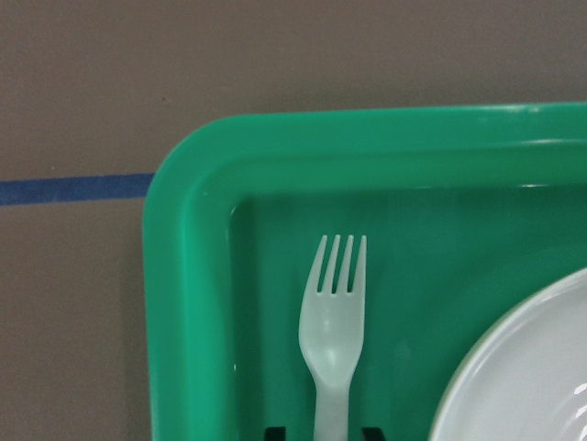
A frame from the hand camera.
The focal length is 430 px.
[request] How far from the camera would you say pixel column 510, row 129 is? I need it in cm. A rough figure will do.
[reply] 14 cm
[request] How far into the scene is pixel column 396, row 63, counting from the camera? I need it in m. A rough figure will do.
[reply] 0.17 m
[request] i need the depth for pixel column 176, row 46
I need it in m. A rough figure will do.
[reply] 0.17 m
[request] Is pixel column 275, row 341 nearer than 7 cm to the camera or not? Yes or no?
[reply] no
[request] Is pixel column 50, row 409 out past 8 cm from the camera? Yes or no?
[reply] yes
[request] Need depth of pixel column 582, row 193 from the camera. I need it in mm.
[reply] 173 mm
